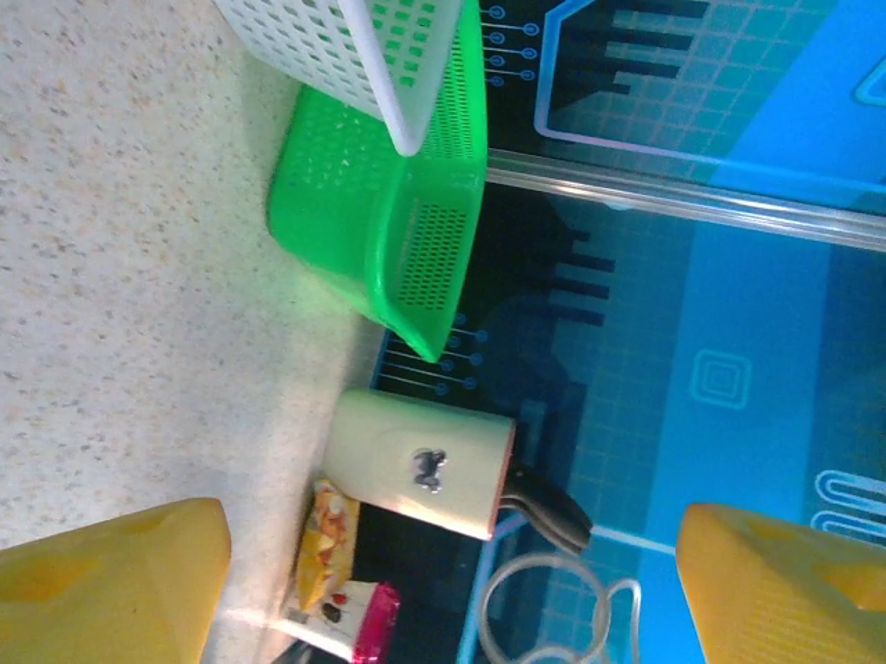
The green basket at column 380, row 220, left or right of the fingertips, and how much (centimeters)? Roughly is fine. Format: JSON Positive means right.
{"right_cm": -4}
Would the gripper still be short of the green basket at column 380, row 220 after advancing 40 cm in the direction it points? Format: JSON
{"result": false}
